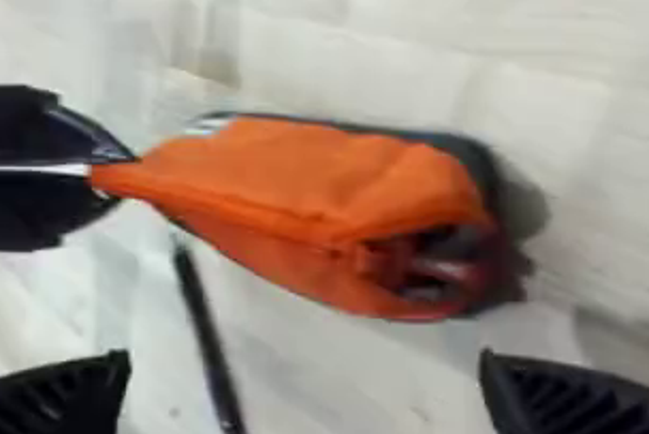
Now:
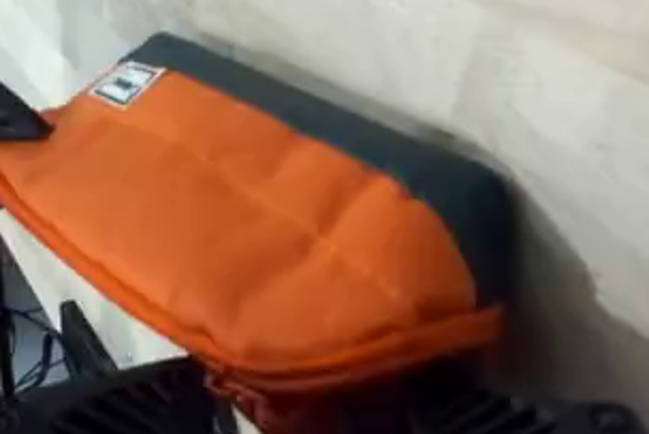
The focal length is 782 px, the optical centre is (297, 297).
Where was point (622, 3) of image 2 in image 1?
[554, 38]
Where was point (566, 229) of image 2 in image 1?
[530, 172]
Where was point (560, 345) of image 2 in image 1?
[530, 247]
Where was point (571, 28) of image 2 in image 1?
[526, 57]
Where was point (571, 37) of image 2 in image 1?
[526, 61]
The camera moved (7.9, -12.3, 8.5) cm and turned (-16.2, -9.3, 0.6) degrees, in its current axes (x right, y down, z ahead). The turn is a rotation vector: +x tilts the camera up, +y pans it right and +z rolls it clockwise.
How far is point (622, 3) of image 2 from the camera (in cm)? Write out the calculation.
In image 1: (554, 38)
Lens distortion: small
Corrected for the turn = (554, 38) rotated by (16.2, 9.3, -0.6) degrees = (756, -280)
Shift in y = -280 - 3 = -283 px
Pixels from centre = -280 - 297 = -577 px
Depth = (focal length × move down - pixels from centre × move ahead) / shift = (782 × (-12.3) - (-577) × 8.5) / (-283) = (-9618.6 - (-4904.5)) / (-283) = -4714.1 / (-283) = 16.7 cm
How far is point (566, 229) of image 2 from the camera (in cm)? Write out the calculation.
In image 1: (530, 172)
Lens distortion: small
Corrected for the turn = (530, 172) rotated by (16.2, 9.3, -0.6) degrees = (706, -95)
Shift in y = -95 - 229 = -324 px
Pixels from centre = -95 - 297 = -392 px
Depth = (focal length × move down - pixels from centre × move ahead) / shift = (782 × (-12.3) - (-392) × 8.5) / (-324) = (-9618.6 - (-3332)) / (-324) = -6286.6 / (-324) = 19.4 cm
